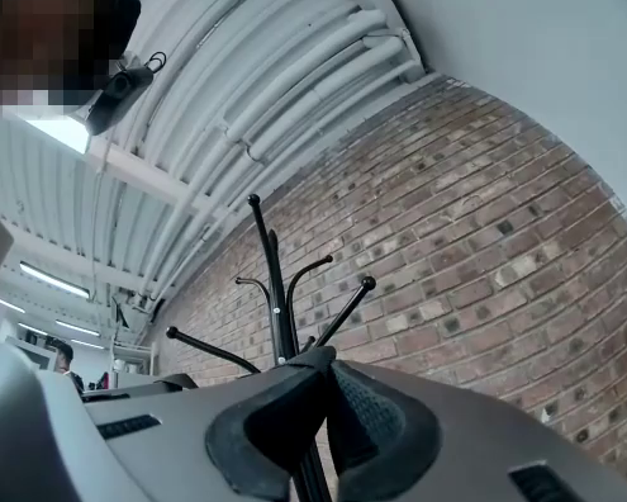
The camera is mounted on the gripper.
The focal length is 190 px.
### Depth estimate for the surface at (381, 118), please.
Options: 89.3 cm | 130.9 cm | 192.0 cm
89.3 cm

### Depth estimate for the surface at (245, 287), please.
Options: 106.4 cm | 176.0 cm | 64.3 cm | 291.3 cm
106.4 cm

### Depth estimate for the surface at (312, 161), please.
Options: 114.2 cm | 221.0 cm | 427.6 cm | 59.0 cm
114.2 cm

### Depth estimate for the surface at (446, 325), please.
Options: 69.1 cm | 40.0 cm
40.0 cm

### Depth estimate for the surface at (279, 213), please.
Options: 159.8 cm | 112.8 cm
112.8 cm

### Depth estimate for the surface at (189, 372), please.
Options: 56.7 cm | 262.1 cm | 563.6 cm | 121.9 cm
121.9 cm

